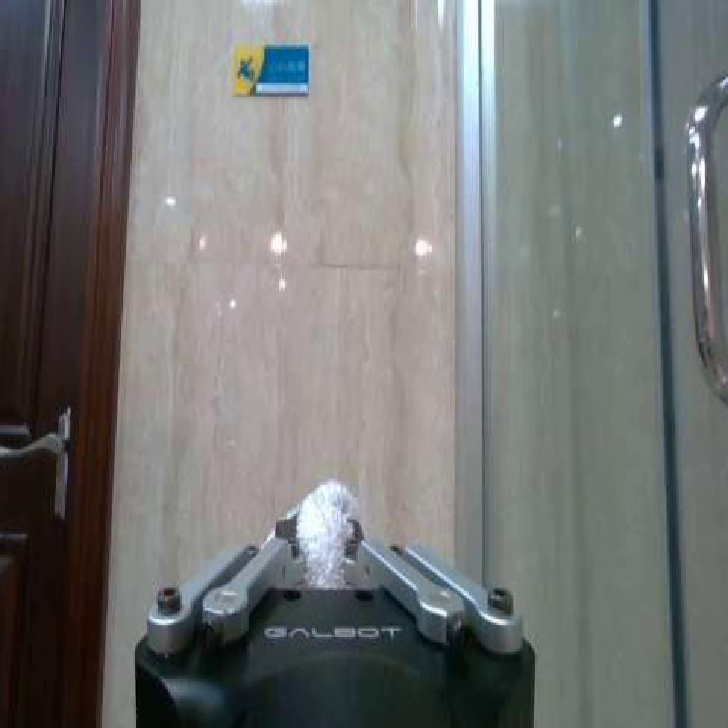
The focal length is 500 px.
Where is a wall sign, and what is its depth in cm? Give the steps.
Pixel: (264, 69)
Edge pixels: (234, 71), (308, 71)
Size in pixels = 308 - 234 = 74 px
True size ≈ 12.0 cm
Depth = focal length * true size / size in pixels = 500 * 12.0 / 74 = 81.1 cm
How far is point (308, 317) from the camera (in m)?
0.755
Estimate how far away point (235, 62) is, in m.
0.799
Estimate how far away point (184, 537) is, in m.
0.729
